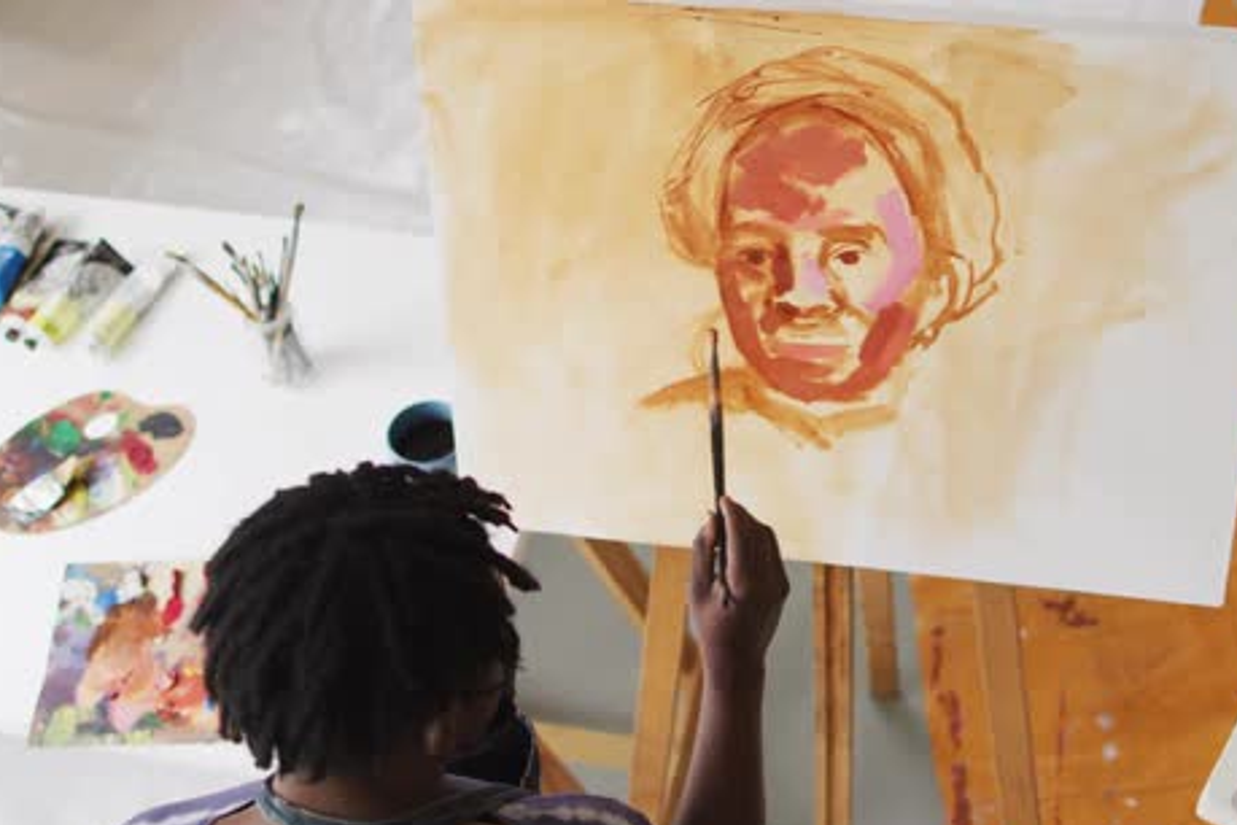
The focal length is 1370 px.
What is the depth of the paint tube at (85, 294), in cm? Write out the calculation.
Edge pixels: (118, 251), (30, 348)
True size across the view ≈ 18.0 cm
Size in the image = sqrt((118 - 30)^2 + (348 - 251)^2) = 131 px
Depth = focal length * true size / size in the image = 1370 * 18.0 / 131 = 188.2 cm
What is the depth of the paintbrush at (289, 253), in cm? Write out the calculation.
Edge pixels: (298, 202), (278, 318)
True size across the view ≈ 15.5 cm
Size in the image = sqrt((298 - 278)^2 + (318 - 202)^2) = 118 px
Depth = focal length * true size / size in the image = 1370 * 15.5 / 118 = 180.0 cm
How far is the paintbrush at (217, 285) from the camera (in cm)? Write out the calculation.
Edge pixels: (169, 251), (260, 321)
True size across the view ≈ 14.7 cm
Size in the image = sqrt((260 - 169)^2 + (321 - 251)^2) = 115 px
Depth = focal length * true size / size in the image = 1370 * 14.7 / 115 = 175.1 cm
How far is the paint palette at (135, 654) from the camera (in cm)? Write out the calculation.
Edge pixels: (31, 722), (218, 722)
True size across the view ≈ 21.4 cm
Size in the image = 218 - 31 = 187 px
Depth = focal length * true size / size in the image = 1370 * 21.4 / 187 = 156.8 cm
